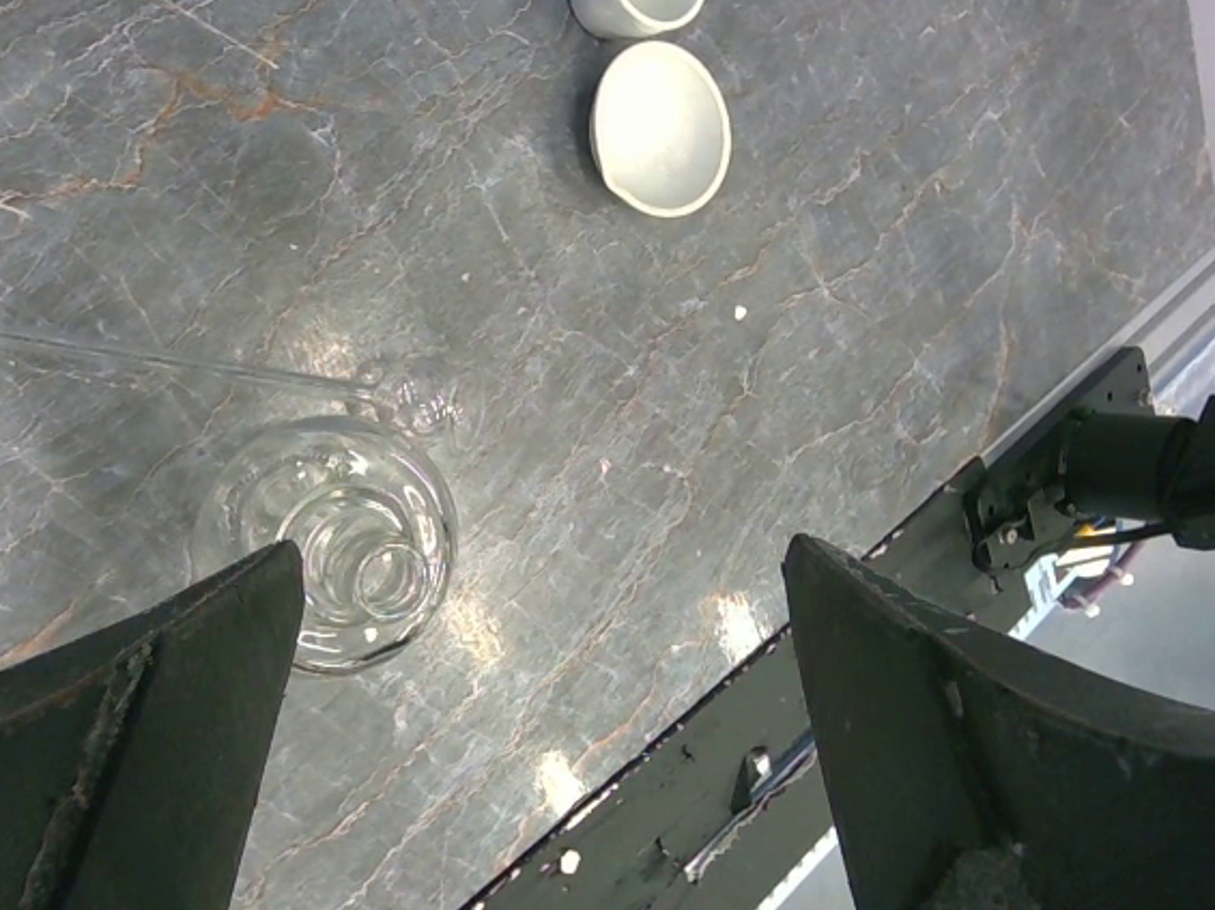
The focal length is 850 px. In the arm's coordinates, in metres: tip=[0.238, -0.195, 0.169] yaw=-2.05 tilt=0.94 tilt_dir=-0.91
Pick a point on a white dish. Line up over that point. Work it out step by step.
White dish: pixel (661, 123)
Going straight down, the gripper lands at: (313, 484)
Error right in the picture ≈ 0.135 m
Error up in the picture ≈ 0.138 m
Picture right, in the arm's axes = (cos(yaw), sin(yaw)) = (cos(-2.05), sin(-2.05)) = (-0.461, -0.887)
Picture up, in the arm's axes = (-sin(yaw), cos(yaw)) = (0.887, -0.461)
Move = error right × picture right + error up × picture up = 0.135 × (-0.461, -0.887) + 0.138 × (0.887, -0.461) = (0.060, -0.183) m
Goal = tip + move = (0.238, -0.195) + (0.060, -0.183) = (0.298, -0.378) m
Distance to move = √(0.060² + (-0.183)²) = 0.193 m
Lined up before moving (within 0.02 m)? 0.193 ≥ 0.02, so no
